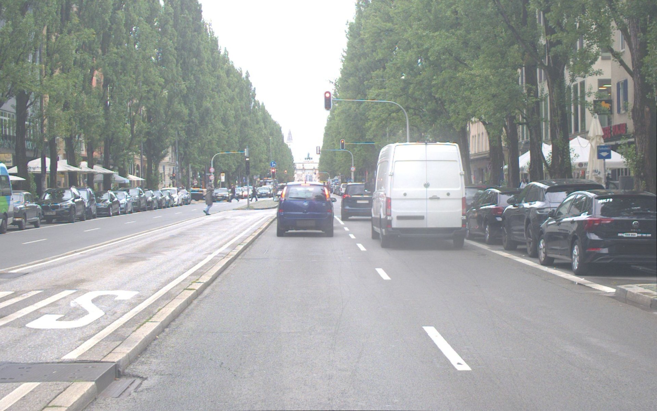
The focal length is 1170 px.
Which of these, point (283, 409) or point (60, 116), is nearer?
point (283, 409)

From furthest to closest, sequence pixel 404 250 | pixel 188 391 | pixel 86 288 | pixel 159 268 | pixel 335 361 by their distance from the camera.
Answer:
1. pixel 404 250
2. pixel 159 268
3. pixel 86 288
4. pixel 335 361
5. pixel 188 391

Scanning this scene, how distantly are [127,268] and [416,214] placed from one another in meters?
9.52

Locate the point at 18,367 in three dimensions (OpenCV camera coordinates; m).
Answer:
(-2.44, 1.31, 9.28)

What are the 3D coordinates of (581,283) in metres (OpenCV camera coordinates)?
(3.94, 1.26, 18.13)

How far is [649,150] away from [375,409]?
2756 centimetres

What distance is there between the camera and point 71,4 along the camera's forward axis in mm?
76252

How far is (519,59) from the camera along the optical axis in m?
49.2

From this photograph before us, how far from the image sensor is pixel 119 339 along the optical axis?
35.2 feet

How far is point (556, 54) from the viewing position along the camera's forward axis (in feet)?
149

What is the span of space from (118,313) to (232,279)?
235 inches

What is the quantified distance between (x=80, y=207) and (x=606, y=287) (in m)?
39.7

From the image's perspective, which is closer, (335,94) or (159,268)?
(159,268)

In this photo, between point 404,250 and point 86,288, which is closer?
point 86,288

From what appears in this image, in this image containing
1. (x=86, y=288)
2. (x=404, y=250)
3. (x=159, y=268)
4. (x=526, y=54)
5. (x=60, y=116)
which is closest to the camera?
(x=86, y=288)

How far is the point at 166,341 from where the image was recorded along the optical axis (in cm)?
1118

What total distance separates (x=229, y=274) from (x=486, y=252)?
28.6 ft

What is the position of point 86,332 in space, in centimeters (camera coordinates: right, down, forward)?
(-231, 125, 1128)

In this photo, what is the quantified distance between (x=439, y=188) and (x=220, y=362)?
1766cm

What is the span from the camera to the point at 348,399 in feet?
27.7

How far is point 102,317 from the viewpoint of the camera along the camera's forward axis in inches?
493

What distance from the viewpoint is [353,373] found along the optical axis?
31.0ft

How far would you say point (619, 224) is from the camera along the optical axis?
62.8ft
